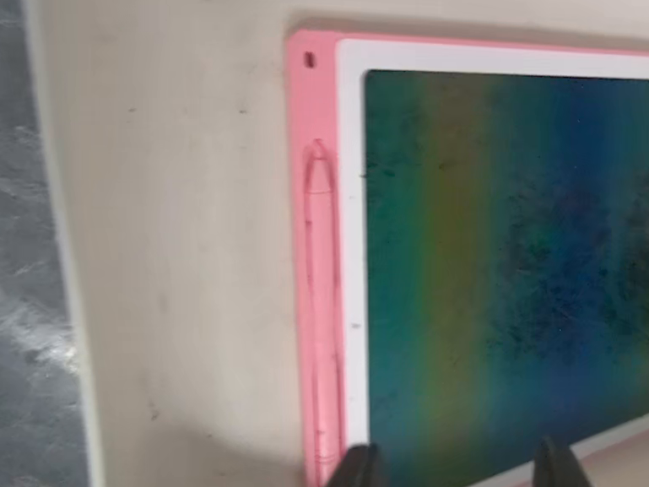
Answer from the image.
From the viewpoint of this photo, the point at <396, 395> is 226 mm away.
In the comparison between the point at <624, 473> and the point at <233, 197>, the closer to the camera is the point at <233, 197>.
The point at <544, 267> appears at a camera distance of 230 mm.
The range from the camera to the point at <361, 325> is 212 mm.
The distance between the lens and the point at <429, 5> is 205 mm.
